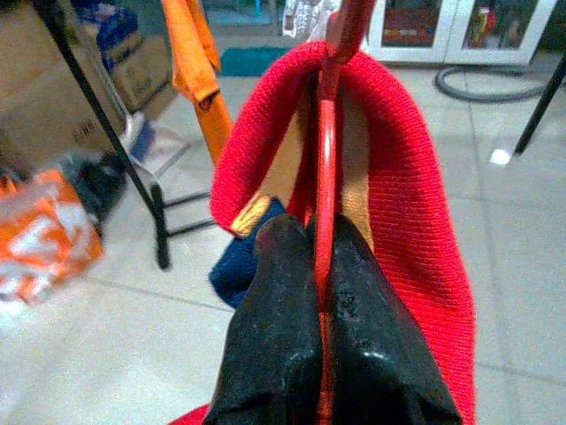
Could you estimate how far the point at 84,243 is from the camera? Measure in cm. 102.7 cm.
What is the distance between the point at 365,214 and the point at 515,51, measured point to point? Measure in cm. 163.5 cm.
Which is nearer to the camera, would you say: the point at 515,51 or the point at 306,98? The point at 306,98.
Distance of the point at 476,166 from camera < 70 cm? No.
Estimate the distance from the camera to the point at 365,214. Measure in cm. 10.4 cm.
